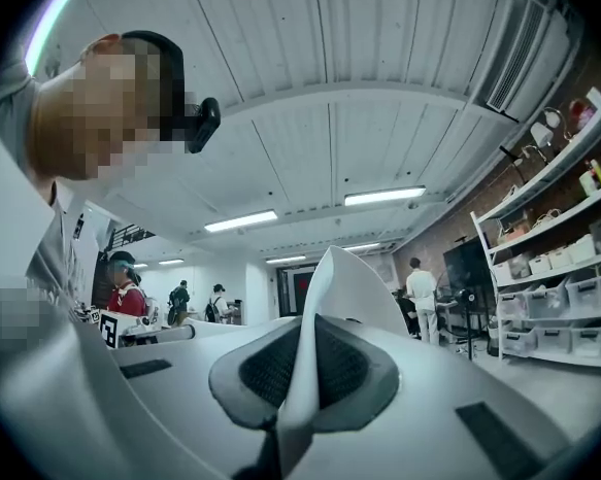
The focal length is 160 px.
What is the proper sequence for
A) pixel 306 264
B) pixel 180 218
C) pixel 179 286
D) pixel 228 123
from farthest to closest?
1. pixel 306 264
2. pixel 179 286
3. pixel 180 218
4. pixel 228 123

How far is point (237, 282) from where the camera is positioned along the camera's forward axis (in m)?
3.995

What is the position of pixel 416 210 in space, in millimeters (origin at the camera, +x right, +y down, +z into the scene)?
(2802, -713, 3183)

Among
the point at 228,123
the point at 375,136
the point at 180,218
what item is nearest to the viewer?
the point at 228,123

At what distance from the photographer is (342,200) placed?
2694 mm

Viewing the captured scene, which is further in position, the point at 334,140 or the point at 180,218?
the point at 180,218

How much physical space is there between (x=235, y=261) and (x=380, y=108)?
4.435 meters

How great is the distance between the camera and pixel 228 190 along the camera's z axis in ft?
7.029

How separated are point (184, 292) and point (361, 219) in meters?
4.894

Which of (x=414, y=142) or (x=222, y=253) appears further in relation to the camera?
(x=222, y=253)

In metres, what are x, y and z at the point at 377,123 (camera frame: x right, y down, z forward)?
(0.804, -1.242, 1.309)

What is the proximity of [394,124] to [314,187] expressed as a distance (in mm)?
1374

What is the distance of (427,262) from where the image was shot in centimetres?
335.9

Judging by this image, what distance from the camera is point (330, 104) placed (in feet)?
3.769

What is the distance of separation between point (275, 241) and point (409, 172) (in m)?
3.464

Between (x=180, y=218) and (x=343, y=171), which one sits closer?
(x=343, y=171)

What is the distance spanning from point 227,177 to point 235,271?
288.8cm

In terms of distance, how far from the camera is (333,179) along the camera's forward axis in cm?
217.1

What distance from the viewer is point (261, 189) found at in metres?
2.225

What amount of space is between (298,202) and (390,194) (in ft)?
4.812

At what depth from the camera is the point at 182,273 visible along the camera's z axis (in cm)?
433.2

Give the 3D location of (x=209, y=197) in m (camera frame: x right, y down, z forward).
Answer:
(-1.423, -0.666, 2.226)

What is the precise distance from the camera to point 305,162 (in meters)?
1.825
